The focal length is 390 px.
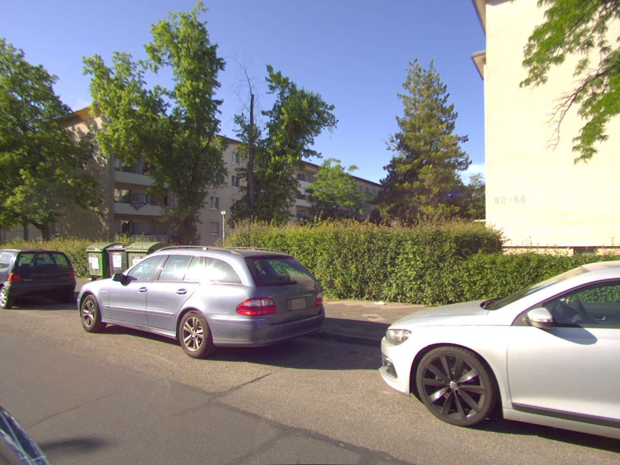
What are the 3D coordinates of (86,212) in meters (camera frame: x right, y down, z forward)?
(-20.23, -1.77, 35.27)

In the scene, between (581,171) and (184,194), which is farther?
(184,194)

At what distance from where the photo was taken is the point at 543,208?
15.7m

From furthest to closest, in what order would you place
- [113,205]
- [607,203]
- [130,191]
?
[130,191], [113,205], [607,203]

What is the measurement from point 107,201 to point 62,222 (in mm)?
7980

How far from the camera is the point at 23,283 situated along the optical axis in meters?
9.55

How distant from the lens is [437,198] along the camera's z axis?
29.4m

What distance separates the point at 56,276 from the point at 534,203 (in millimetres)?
17051

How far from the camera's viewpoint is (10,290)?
931 cm

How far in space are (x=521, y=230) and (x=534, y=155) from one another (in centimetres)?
305

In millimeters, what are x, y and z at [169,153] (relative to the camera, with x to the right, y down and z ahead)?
(-10823, -5899, 29881)

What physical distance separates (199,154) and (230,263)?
1038 inches

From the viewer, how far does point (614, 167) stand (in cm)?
1448

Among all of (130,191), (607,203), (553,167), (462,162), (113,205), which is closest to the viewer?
(607,203)

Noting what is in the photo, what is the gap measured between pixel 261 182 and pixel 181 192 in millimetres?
6140

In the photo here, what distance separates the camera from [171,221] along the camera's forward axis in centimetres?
2843

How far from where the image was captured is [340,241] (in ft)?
30.6

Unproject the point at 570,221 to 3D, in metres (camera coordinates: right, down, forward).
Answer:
(10.35, -0.40, 15.21)

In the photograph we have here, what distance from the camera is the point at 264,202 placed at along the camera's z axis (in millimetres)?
28776

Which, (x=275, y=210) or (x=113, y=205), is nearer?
(x=275, y=210)

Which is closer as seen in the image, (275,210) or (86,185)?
(275,210)

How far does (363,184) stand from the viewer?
250 ft

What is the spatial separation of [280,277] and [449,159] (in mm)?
25011
